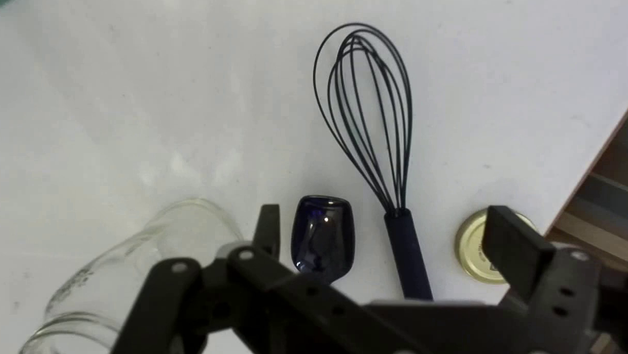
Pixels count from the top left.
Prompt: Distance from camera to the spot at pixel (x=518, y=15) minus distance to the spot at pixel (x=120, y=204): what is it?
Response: -47 millimeters

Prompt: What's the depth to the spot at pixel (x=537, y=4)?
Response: 283 millimeters

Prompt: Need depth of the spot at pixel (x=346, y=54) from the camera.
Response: 297 millimeters

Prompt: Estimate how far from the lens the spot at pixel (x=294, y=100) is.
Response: 306 millimeters

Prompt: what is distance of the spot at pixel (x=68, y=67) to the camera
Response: 309 millimeters

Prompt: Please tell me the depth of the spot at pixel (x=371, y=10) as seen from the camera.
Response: 289 millimeters

